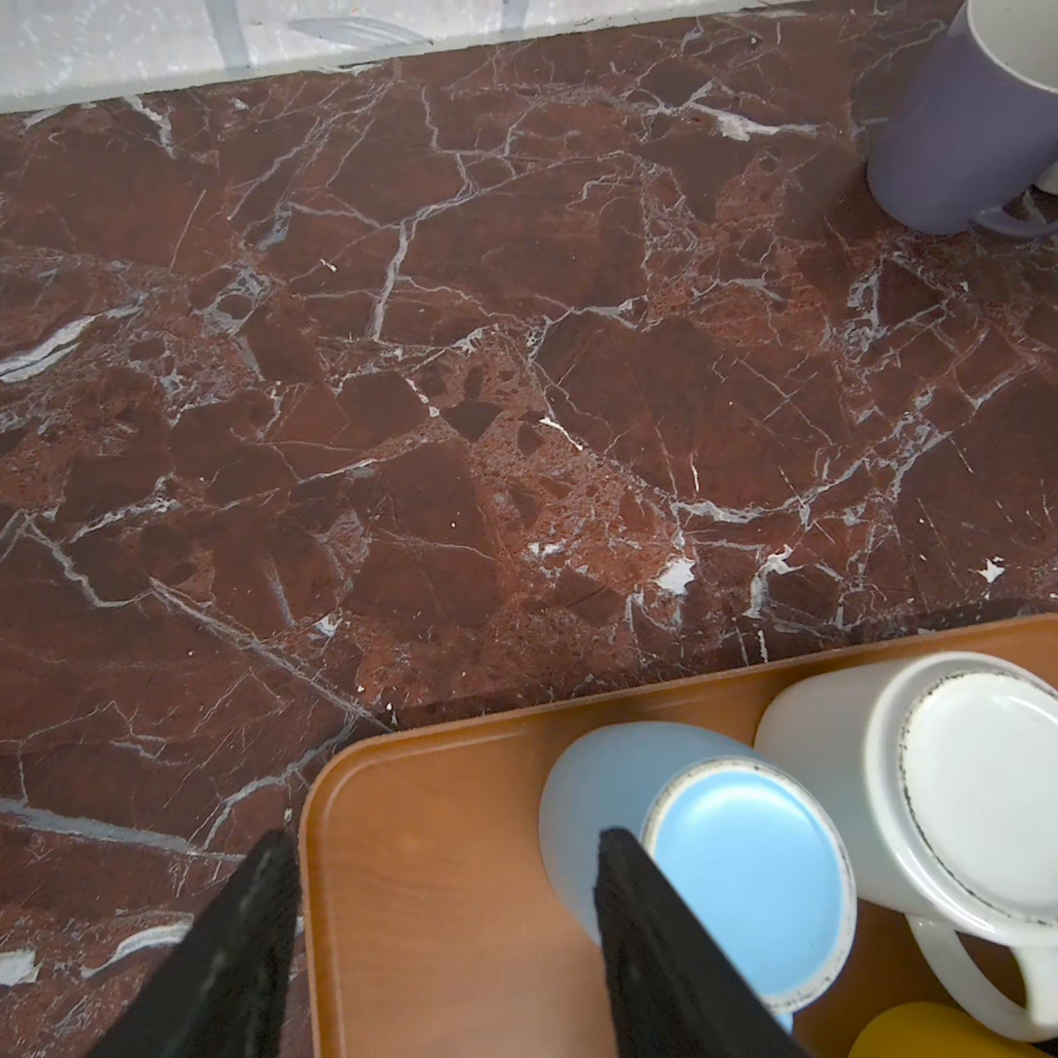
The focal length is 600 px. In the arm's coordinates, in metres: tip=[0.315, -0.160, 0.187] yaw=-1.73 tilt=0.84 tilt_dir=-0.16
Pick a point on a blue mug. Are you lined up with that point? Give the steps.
Blue mug: pixel (748, 880)
Going straight down, the gripper lands at: (439, 811)
Offset right in the image ~ 0.082 m
Offset up in the image ~ -0.012 m
Image right, in the arm's axes = (cos(yaw), sin(yaw)) = (cos(-1.73), sin(-1.73)) = (-0.159, -0.987)
Image up, in the arm's axes = (-sin(yaw), cos(yaw)) = (0.987, -0.159)
Move = offset right * image right + offset up * image up = 0.082 * (-0.159, -0.987) + (-0.012) * (0.987, -0.159) = (-0.025, -0.079) m
Goal = tip + move = (0.315, -0.160) + (-0.025, -0.079) = (0.290, -0.239) m
Length of the move = sqrt((-0.025)**2 + (-0.079)**2) = 0.083 m
Lined up (within 0.02 m)? 0.083 >= 0.02, so no
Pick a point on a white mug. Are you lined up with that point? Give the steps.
White mug: pixel (994, 805)
Going straight down, the gripper lands at: (439, 811)
Offset right in the image ~ 0.173 m
Offset up in the image ~ 0.003 m
Image right, in the arm's axes = (cos(yaw), sin(yaw)) = (cos(-1.73), sin(-1.73)) = (-0.159, -0.987)
Image up, in the arm's axes = (-sin(yaw), cos(yaw)) = (0.987, -0.159)
Move = offset right * image right + offset up * image up = 0.173 * (-0.159, -0.987) + 0.003 * (0.987, -0.159) = (-0.025, -0.171) m
Goal = tip + move = (0.315, -0.160) + (-0.025, -0.171) = (0.290, -0.331) m
Length of the move = sqrt((-0.025)**2 + (-0.171)**2) = 0.173 m
Lined up (within 0.02 m)? 0.173 >= 0.02, so no
